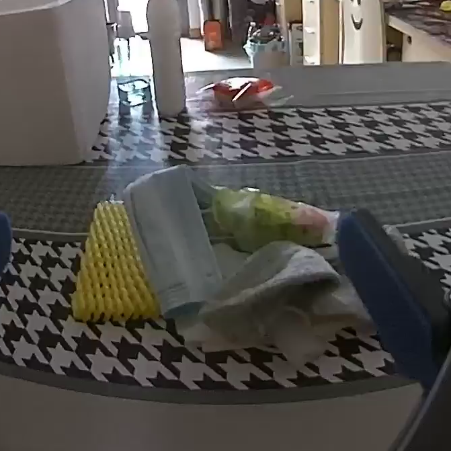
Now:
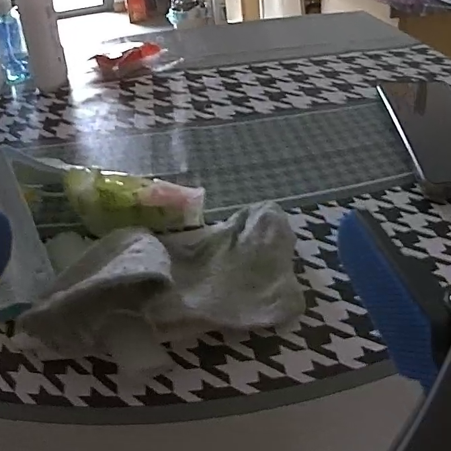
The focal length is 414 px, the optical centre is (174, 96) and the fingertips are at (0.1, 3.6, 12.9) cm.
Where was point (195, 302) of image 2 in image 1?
[347, 301]
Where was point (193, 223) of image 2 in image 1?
[328, 241]
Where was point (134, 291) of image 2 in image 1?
[305, 290]
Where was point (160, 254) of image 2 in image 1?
[324, 261]
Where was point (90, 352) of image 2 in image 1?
[253, 343]
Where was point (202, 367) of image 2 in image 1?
[341, 356]
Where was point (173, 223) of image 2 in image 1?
[313, 240]
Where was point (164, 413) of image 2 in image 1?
[313, 391]
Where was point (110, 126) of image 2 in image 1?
[236, 153]
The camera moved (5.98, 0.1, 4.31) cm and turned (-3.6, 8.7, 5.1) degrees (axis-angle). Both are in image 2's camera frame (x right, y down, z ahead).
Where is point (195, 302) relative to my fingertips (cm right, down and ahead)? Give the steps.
Match in image 1: (347, 301)
Lens distortion: too large to triangulate
Depth: about 15.8 cm
Right of the camera: about 0.9 cm
Down from the camera: about 8.6 cm
Offset = (right, down, depth) - fingertips = (0.9, 8.6, 15.8) - (0.1, 3.6, 12.9) = (0.8, 5.0, 2.9) cm
Would the fingertips close on that exact spot? no
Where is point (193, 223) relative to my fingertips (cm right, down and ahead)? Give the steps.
Match in image 1: (328, 241)
Lens distortion: too large to triangulate
Depth: about 22.6 cm
Right of the camera: about 1.1 cm
Down from the camera: about 7.2 cm
Offset = (right, down, depth) - fingertips = (1.1, 7.2, 22.6) - (0.1, 3.6, 12.9) = (1.0, 3.6, 9.7) cm
Would the fingertips close on that exact spot? no
